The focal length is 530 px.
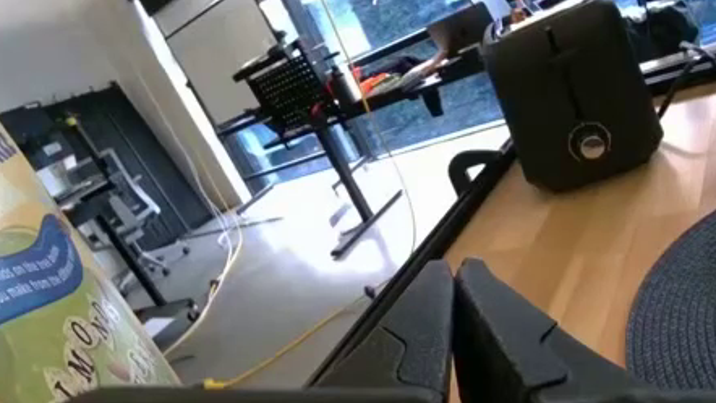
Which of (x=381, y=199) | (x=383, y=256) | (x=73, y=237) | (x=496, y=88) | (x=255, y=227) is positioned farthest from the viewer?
(x=255, y=227)

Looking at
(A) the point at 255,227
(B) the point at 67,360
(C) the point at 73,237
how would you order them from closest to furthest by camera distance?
1. (B) the point at 67,360
2. (C) the point at 73,237
3. (A) the point at 255,227

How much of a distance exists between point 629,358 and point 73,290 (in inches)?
11.68

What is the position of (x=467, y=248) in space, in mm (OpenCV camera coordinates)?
(114, 49, 538)

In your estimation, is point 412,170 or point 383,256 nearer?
point 383,256

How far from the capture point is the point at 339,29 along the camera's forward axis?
388.7 cm

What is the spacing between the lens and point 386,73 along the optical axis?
2709mm

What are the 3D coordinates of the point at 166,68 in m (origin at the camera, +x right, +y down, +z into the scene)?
(-1.569, -1.094, 4.403)

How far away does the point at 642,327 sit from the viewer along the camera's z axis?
1.057 feet

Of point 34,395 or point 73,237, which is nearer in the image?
point 34,395

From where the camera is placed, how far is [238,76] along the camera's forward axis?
2602mm

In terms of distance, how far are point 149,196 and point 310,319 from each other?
2545mm

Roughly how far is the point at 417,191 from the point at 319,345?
1.363m

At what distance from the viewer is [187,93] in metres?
4.469

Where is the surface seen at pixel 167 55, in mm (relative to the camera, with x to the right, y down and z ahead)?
(-1568, -1210, 4432)

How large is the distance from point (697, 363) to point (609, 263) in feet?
0.424

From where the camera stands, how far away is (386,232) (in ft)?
9.664

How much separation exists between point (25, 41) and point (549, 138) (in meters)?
4.573

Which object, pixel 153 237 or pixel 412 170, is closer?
pixel 412 170

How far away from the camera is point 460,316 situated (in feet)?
0.288

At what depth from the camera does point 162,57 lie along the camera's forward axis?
14.504 ft

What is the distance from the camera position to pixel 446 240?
1.837 ft

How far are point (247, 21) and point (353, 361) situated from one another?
4153 millimetres
